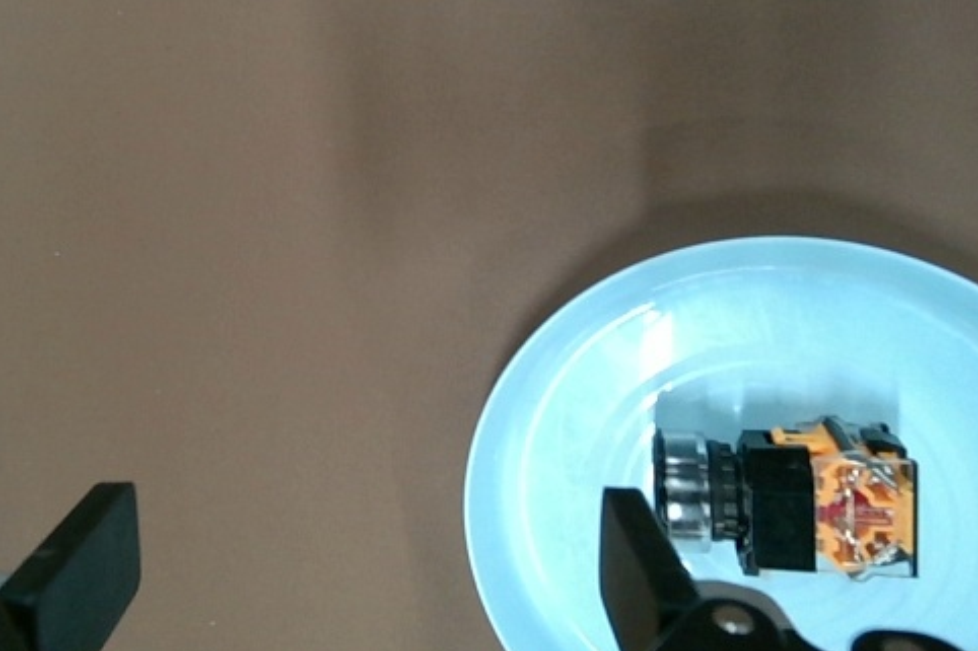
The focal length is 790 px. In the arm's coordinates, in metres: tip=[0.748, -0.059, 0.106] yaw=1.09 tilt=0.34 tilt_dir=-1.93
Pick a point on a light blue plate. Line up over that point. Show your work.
Light blue plate: at (573, 406)
Going straight down, the gripper lands at: (494, 377)
Error right in the image ≈ 0.027 m
Error up in the image ≈ -0.006 m
Image right, in the arm's axes = (cos(yaw), sin(yaw)) = (cos(1.09), sin(1.09)) = (0.462, 0.887)
Image up, in the arm's axes = (-sin(yaw), cos(yaw)) = (-0.887, 0.462)
Move = error right · image right + error up · image up = 0.027 · (0.462, 0.887) + (-0.006) · (-0.887, 0.462) = (0.018, 0.021) m
Goal = tip + move = (0.748, -0.059) + (0.018, 0.021) = (0.766, -0.038) m
Length of the move = √(0.018² + 0.021²) = 0.028 m
Lined up to begin with (within 0.02 m)? 0.028 ≥ 0.02, so no
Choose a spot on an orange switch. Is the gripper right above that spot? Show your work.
Orange switch: at (788, 499)
Going straight down, the gripper lands at: (494, 377)
Error right in the image ≈ 0.088 m
Error up in the image ≈ -0.018 m
Image right, in the arm's axes = (cos(yaw), sin(yaw)) = (cos(1.09), sin(1.09)) = (0.462, 0.887)
Image up, in the arm's axes = (-sin(yaw), cos(yaw)) = (-0.887, 0.462)
Move = error right · image right + error up · image up = 0.088 · (0.462, 0.887) + (-0.018) · (-0.887, 0.462) = (0.057, 0.070) m
Goal = tip + move = (0.748, -0.059) + (0.057, 0.070) = (0.805, 0.011) m
Length of the move = √(0.057² + 0.070²) = 0.090 m
Lined up (within 0.02 m)? 0.090 ≥ 0.02, so no
